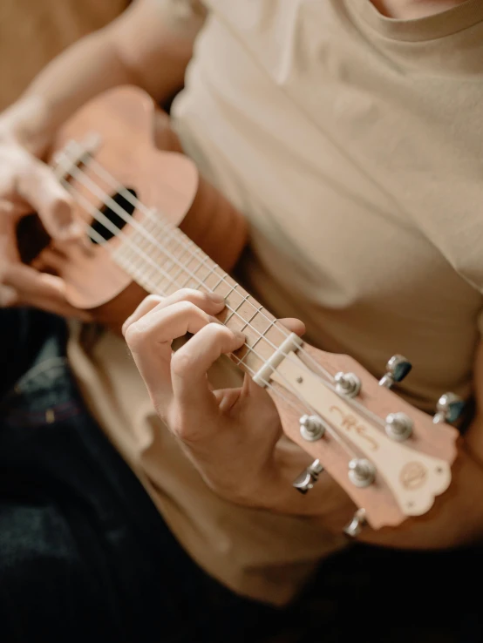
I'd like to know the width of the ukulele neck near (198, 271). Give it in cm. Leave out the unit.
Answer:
4.5
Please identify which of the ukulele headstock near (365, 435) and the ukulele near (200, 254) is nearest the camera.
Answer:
ukulele headstock
